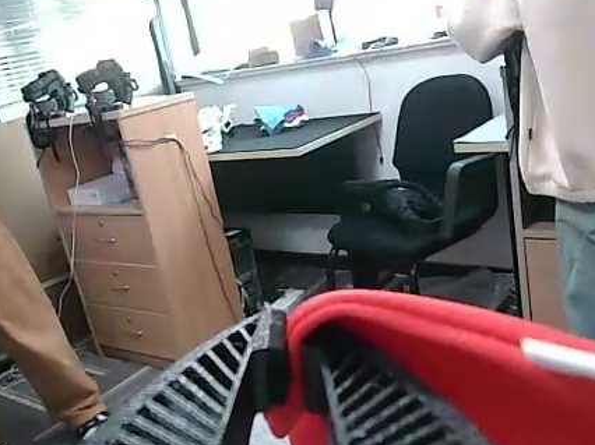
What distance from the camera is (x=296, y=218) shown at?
254.9 centimetres

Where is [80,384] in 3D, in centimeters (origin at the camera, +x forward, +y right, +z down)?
(173.1, -58.2, 43.5)

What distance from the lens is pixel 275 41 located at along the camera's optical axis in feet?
8.195

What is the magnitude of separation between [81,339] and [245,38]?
133.2cm

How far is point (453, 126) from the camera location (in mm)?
2113

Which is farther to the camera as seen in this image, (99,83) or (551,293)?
(99,83)

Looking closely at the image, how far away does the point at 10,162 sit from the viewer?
232.7cm

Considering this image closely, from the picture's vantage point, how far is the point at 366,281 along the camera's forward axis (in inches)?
80.09

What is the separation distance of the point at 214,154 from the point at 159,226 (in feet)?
1.270

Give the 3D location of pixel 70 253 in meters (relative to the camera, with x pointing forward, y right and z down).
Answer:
(2.093, -0.737, 0.100)

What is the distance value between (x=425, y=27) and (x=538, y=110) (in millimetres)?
1312

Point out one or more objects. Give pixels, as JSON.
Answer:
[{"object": "white label", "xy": [594, 363]}]

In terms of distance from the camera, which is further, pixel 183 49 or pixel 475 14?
pixel 183 49

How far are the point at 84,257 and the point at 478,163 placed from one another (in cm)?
125.7

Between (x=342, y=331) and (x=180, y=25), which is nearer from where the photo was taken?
(x=342, y=331)

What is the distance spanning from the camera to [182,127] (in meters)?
1.928

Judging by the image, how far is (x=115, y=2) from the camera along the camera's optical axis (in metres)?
2.646

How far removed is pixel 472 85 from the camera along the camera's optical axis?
2066 mm
